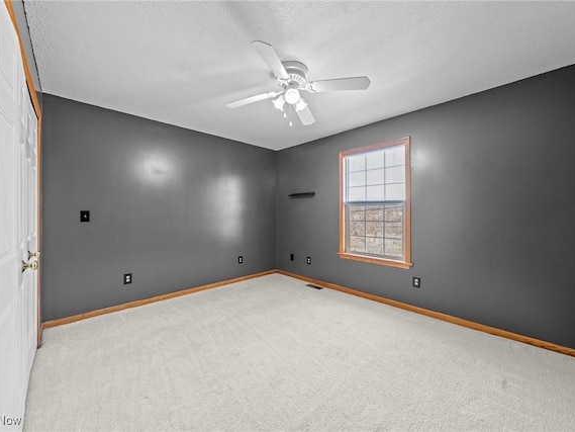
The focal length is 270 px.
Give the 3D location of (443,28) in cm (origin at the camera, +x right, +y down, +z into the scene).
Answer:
(107, -129, 188)

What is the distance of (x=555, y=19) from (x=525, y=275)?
6.78 feet

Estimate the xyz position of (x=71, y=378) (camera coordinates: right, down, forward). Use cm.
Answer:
(-156, 117, 198)

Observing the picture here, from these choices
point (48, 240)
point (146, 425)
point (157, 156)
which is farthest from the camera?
point (157, 156)

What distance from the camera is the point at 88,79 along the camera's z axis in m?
2.59

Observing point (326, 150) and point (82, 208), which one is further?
point (326, 150)

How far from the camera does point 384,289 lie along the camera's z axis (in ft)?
12.0

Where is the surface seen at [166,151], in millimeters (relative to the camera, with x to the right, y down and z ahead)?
(-1706, -911, 3847)

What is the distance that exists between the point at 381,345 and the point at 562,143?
94.1 inches

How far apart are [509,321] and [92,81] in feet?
15.3

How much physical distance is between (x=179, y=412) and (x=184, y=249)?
2.61 metres

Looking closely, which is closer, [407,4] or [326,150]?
[407,4]

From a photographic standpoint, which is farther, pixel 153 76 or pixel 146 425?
pixel 153 76

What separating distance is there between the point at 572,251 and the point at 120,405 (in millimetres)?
3669

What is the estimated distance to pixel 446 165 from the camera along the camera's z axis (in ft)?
10.1

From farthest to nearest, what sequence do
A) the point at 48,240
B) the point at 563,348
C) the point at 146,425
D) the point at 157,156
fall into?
1. the point at 157,156
2. the point at 48,240
3. the point at 563,348
4. the point at 146,425

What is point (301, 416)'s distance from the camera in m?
1.64

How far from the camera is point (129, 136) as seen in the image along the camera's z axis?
351cm

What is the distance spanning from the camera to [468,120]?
2.92 m

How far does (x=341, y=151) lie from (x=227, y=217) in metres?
2.12

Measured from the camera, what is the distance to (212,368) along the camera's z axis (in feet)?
6.97

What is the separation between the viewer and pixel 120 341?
2.56m

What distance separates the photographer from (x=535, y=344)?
249 cm
